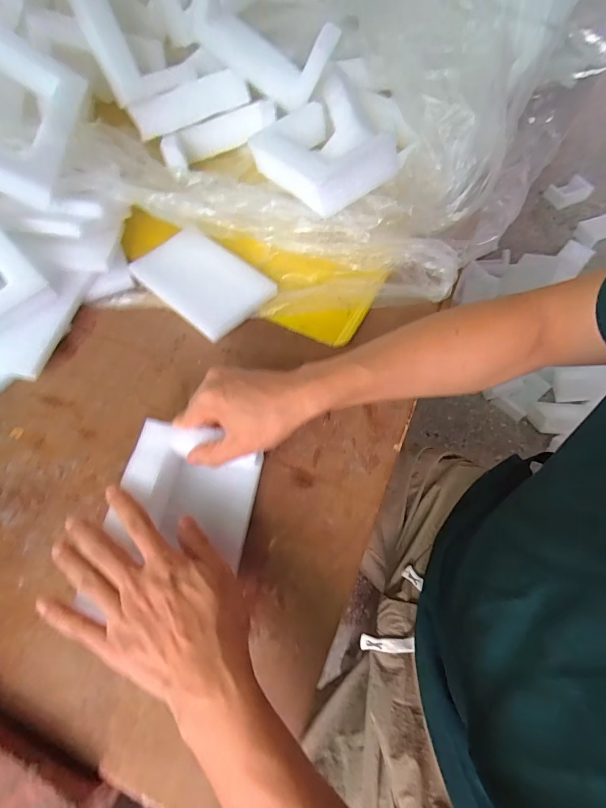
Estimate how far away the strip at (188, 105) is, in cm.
54.5
